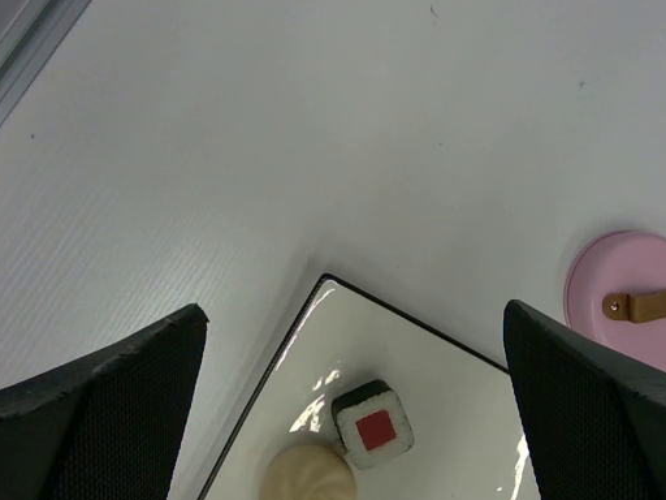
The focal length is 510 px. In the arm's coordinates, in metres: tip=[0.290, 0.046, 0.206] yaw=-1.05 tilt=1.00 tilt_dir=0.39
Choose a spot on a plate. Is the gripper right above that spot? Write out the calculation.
Plate: at (455, 498)
Spot straight below the gripper: (294, 310)
Error right in the image ~ 0.108 m
Error up in the image ~ -0.127 m
Image right, in the arm's axes = (cos(yaw), sin(yaw)) = (cos(-1.05), sin(-1.05)) = (0.498, -0.867)
Image up, in the arm's axes = (-sin(yaw), cos(yaw)) = (0.867, 0.498)
Move = error right * image right + error up * image up = 0.108 * (0.498, -0.867) + (-0.127) * (0.867, 0.498) = (-0.056, -0.157) m
New position = tip + move = (0.290, 0.046) + (-0.056, -0.157) = (0.234, -0.111) m
Length of the move = sqrt((-0.056)**2 + (-0.157)**2) = 0.167 m
Lined up (within 0.02 m)? 0.167 >= 0.02, so no
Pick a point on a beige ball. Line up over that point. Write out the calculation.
Beige ball: at (308, 487)
Spot straight below the gripper: (294, 310)
Error right in the image ~ 0.005 m
Error up in the image ~ -0.102 m
Image right, in the arm's axes = (cos(yaw), sin(yaw)) = (cos(-1.05), sin(-1.05)) = (0.498, -0.867)
Image up, in the arm's axes = (-sin(yaw), cos(yaw)) = (0.867, 0.498)
Move = error right * image right + error up * image up = 0.005 * (0.498, -0.867) + (-0.102) * (0.867, 0.498) = (-0.086, -0.055) m
New position = tip + move = (0.290, 0.046) + (-0.086, -0.055) = (0.204, -0.009) m
Length of the move = sqrt((-0.086)**2 + (-0.055)**2) = 0.102 m
Already lined up (within 0.02 m)? 0.102 >= 0.02, so no
